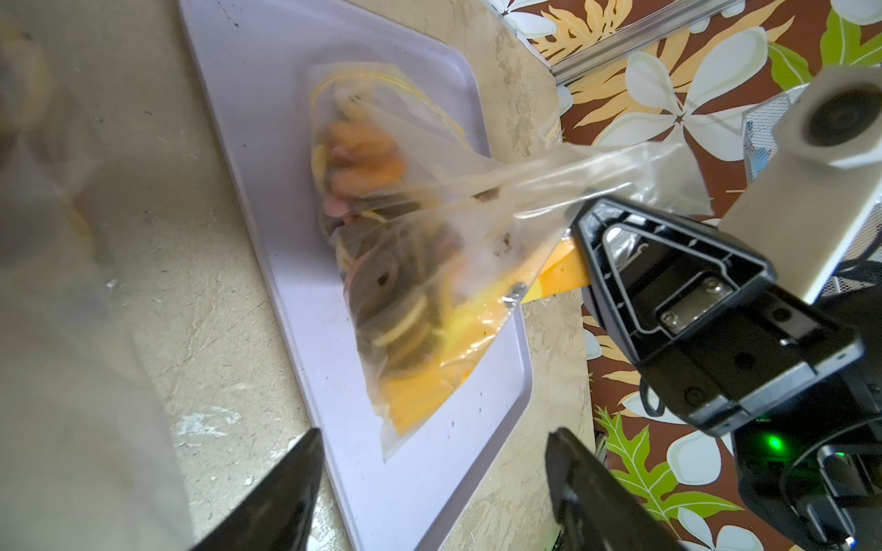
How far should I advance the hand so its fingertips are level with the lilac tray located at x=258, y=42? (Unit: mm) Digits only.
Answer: 151
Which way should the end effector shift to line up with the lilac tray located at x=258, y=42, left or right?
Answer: left
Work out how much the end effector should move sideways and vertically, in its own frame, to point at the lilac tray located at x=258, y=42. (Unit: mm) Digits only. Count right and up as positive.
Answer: (-103, 118)
